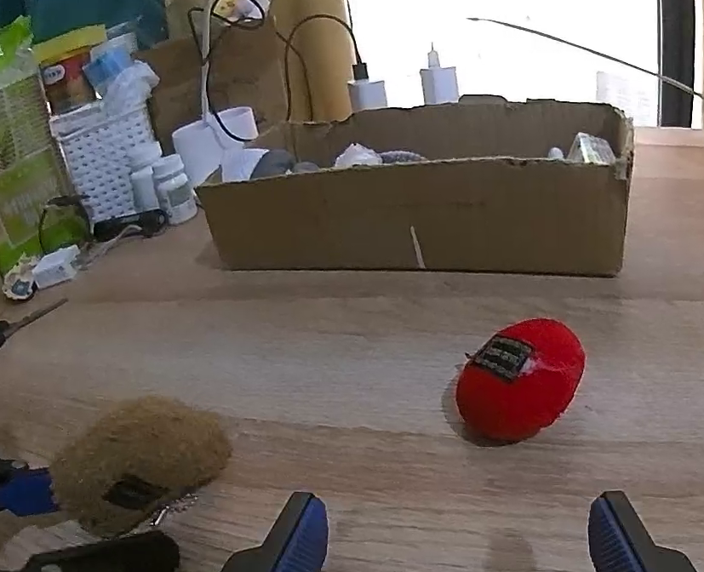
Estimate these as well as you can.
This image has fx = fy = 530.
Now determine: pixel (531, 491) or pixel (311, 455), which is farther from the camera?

Pixel (311, 455).

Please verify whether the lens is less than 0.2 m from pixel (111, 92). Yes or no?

No.

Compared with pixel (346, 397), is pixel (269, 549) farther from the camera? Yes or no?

No.

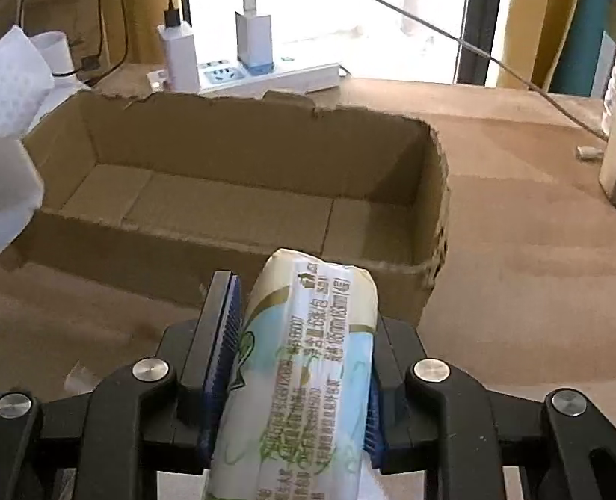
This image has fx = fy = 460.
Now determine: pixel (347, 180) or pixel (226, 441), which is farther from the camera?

Pixel (347, 180).

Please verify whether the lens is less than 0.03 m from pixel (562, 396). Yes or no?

No.

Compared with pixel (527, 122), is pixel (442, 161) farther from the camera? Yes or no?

No.

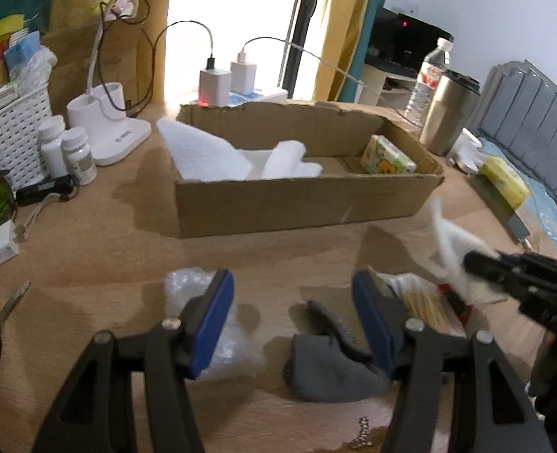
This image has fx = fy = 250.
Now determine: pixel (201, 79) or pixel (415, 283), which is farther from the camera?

Pixel (201, 79).

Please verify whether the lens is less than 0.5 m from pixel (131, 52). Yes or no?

Yes.

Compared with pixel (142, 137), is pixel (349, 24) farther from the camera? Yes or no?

Yes.

